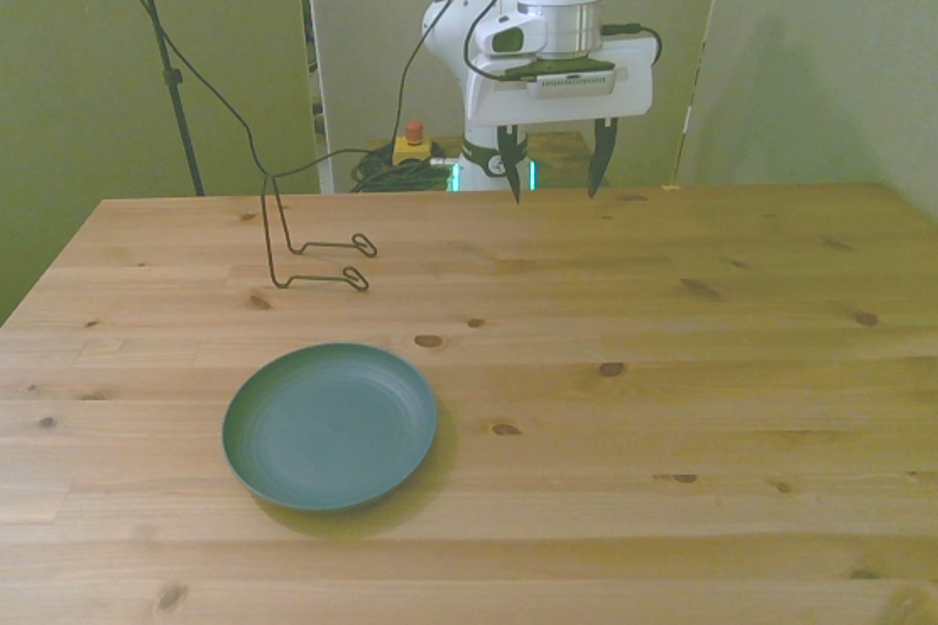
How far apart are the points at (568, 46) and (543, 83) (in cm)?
5.5
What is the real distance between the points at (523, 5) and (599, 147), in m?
0.18
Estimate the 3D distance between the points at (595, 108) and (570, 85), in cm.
3.9
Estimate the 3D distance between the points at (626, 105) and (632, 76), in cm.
3.1
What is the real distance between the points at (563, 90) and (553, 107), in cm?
2.0
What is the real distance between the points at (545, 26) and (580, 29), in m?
0.03
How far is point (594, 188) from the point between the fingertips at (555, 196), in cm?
4.5
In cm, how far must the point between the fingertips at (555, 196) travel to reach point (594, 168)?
5.6
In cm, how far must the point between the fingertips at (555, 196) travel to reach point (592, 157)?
6.1
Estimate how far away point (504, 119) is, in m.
0.72
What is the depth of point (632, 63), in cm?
68.7
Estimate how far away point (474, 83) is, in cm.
69.3
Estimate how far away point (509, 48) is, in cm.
66.7
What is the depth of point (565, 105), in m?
0.71
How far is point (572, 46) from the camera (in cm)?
65.5
